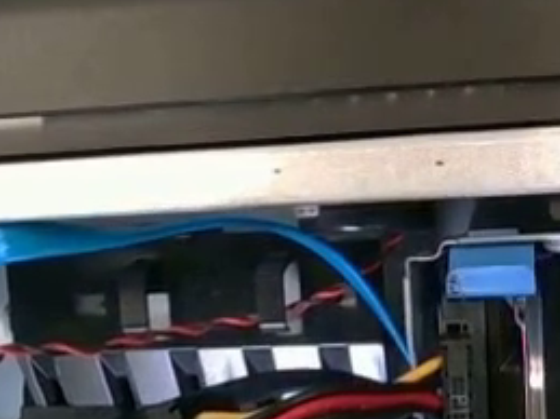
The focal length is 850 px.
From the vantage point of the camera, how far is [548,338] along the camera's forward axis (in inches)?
6.92

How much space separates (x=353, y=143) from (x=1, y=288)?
137mm

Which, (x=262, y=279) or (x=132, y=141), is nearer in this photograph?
(x=132, y=141)

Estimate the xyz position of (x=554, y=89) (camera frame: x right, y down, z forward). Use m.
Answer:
(0.046, -0.020, 0.139)

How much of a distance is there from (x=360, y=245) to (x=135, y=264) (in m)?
0.060

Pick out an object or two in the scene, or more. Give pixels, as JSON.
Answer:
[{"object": "blue cable", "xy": [85, 240]}]

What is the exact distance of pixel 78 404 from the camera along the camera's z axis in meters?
0.248

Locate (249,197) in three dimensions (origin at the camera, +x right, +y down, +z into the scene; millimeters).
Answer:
(-5, -2, 154)

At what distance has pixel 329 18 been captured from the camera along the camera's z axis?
149 millimetres

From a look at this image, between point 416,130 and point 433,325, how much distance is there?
0.133 ft

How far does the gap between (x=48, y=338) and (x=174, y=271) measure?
0.143 feet

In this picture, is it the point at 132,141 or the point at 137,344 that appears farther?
the point at 137,344

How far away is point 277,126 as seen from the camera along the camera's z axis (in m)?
0.152

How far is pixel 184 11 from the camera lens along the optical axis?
15.6 cm

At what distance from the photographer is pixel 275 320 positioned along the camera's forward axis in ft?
0.706

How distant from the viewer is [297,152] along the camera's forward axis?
15.1 cm

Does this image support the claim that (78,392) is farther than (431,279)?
Yes

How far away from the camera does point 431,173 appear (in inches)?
5.69
